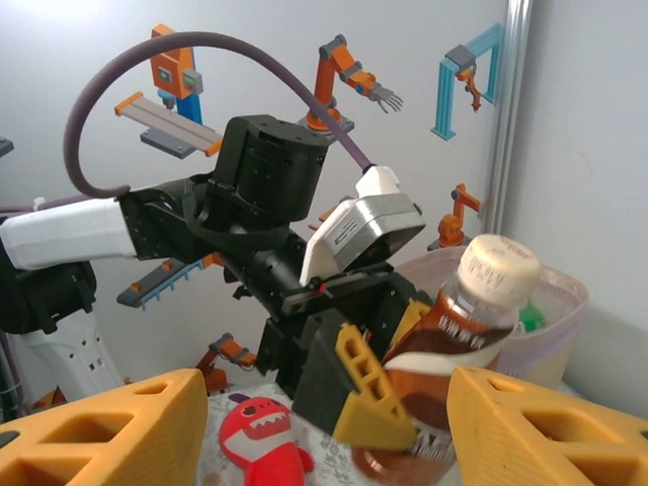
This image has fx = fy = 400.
Operator: To put the brown bottle at 464,331 at the image centre by turning the camera, should the camera turn right or left?
Robot: Right.
Operator: If the gripper pushed the cream cap at 498,270 sideways away from itself, which way would the cream cap at 498,270 slide, left or right, from the camera's view?
Robot: Right.
Operator: From the viewpoint of someone looking back toward the camera, is the cream cap at 498,270 on their left or right?
Robot: Left.
